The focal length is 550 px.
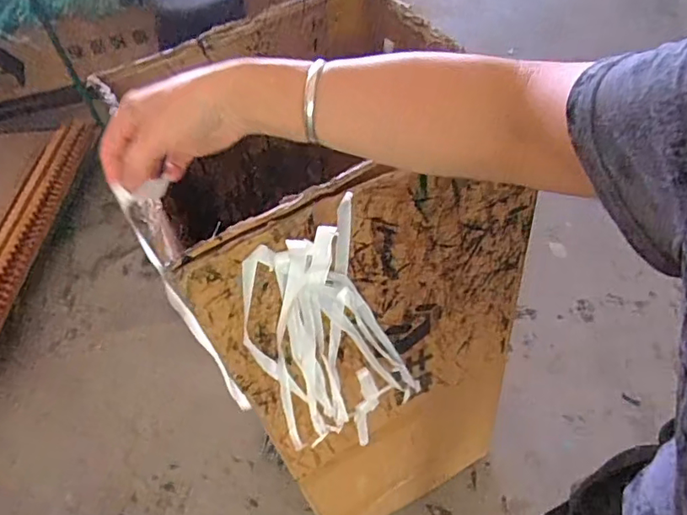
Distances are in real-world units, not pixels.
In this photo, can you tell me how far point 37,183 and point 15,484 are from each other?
3.009 feet

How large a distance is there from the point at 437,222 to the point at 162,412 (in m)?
1.197

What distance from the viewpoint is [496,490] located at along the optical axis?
1.241 meters

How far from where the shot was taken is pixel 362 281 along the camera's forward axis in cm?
65.1

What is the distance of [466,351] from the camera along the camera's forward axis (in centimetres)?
89.2

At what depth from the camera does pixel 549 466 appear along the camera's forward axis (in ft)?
4.072

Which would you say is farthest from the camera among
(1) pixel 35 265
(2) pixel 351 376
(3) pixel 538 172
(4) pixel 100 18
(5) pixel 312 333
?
(4) pixel 100 18

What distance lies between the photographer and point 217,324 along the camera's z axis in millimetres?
583

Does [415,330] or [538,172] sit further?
[415,330]

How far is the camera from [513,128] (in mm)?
372

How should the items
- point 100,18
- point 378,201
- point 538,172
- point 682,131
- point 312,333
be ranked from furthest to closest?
point 100,18 > point 312,333 > point 378,201 > point 538,172 > point 682,131

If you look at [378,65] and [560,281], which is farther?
[560,281]

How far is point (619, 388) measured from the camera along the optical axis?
4.670ft

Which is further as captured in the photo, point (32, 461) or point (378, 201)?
point (32, 461)

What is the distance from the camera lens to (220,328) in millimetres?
590

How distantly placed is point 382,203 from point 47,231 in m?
1.570

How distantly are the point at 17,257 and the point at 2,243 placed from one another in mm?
65

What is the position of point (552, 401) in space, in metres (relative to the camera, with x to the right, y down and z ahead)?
(0.528, 0.364, 1.377)

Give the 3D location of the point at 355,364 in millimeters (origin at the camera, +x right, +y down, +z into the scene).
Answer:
(17, 151, 770)

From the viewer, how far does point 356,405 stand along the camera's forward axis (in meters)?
0.841

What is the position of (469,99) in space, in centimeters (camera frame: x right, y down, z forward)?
(8.7, -10.7, 37.8)

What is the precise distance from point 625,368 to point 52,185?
1.817m

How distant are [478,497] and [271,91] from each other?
1.120 metres
